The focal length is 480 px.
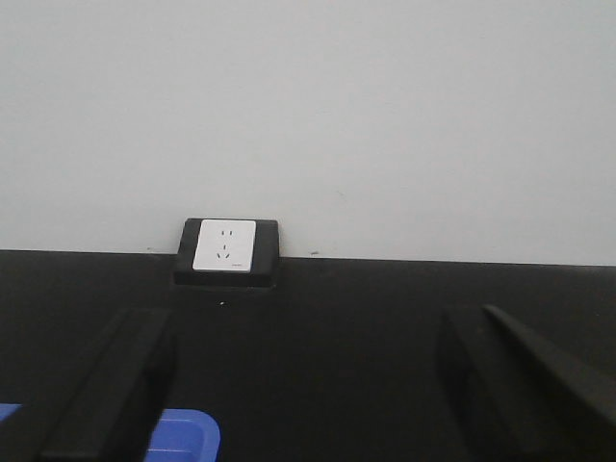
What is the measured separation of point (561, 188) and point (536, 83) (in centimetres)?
16.3

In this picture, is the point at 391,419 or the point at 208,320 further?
the point at 208,320

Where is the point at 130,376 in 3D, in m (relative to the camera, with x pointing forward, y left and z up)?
(0.088, 0.033, -0.030)

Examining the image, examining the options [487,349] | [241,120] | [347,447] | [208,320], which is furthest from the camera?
[241,120]

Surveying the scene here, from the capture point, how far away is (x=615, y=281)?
2.332 feet

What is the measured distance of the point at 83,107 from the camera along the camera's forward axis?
2.337 feet

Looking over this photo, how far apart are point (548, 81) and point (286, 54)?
358mm

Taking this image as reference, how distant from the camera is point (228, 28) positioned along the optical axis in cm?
65.3

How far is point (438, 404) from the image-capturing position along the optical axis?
0.502 meters

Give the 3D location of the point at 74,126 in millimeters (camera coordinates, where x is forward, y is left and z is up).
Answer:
(725, 355, 136)

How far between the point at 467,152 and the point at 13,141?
0.691 m

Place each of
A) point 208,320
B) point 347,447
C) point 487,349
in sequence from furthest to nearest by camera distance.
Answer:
point 208,320
point 347,447
point 487,349

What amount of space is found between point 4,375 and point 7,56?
0.448m

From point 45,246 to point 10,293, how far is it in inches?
4.81

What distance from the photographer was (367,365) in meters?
0.555

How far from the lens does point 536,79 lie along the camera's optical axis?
2.130 feet

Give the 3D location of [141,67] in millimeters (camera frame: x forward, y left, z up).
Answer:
(683, 240, 212)

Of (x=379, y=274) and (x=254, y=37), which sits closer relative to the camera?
(x=254, y=37)

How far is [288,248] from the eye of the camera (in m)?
0.782

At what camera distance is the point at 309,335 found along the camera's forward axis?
1.984 feet

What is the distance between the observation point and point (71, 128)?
727 millimetres

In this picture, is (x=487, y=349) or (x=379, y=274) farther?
(x=379, y=274)

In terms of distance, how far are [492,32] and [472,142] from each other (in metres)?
0.149
